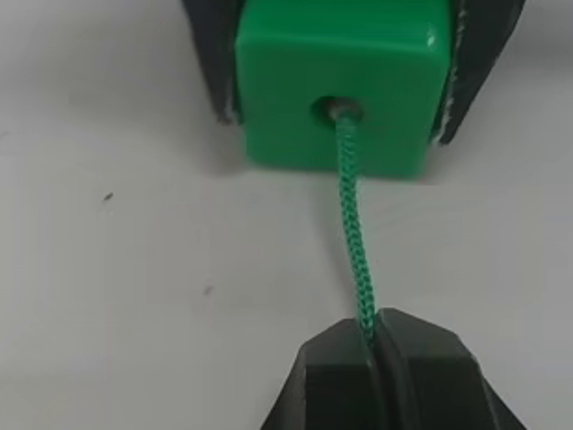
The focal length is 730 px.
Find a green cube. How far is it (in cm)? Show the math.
Position in the image: (345, 19)
Endpoints: (239, 29), (449, 49)
Span in the image = sqrt((449 - 239)**2 + (49 - 29)**2) = 211 px
Physical span ~ 2.7 cm
Distance = focal length * physical span / span in the image = 730 * 2.7 / 211 = 9.3 cm
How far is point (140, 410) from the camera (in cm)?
9.5
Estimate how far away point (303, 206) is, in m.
0.112
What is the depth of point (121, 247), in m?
0.109
